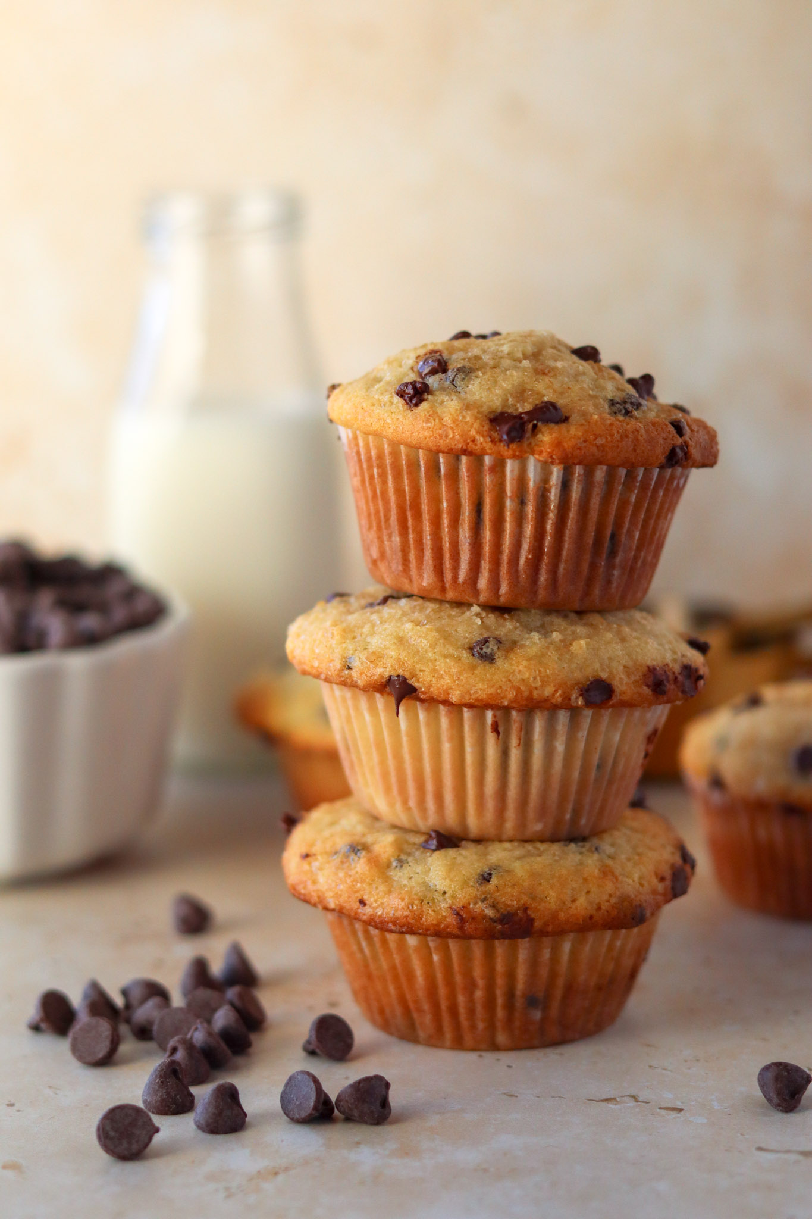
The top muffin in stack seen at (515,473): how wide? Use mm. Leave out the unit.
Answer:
59
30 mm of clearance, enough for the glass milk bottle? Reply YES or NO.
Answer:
NO
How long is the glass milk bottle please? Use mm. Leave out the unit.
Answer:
157
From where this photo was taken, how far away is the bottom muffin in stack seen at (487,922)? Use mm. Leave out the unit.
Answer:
345
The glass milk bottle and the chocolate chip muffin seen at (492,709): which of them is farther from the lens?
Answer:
glass milk bottle
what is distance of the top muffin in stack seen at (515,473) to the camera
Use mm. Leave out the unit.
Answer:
343
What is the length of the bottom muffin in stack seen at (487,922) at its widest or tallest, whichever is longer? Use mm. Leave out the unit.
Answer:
66
